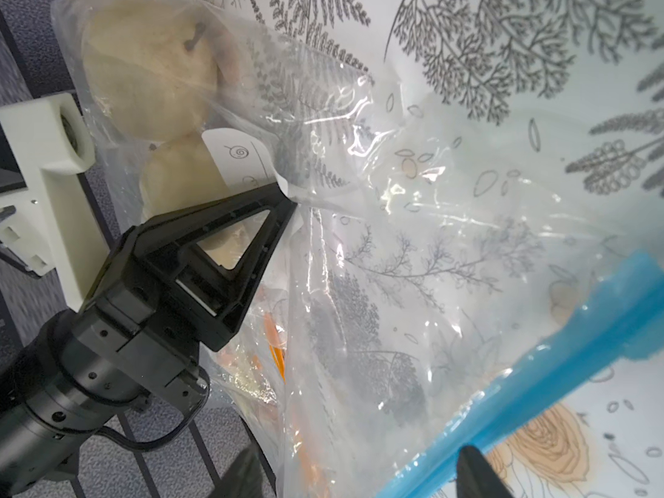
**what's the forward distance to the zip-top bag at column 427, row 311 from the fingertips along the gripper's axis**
7.5 cm or so.

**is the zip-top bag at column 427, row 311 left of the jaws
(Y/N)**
N.

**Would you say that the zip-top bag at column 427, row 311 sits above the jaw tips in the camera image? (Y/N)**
Y.

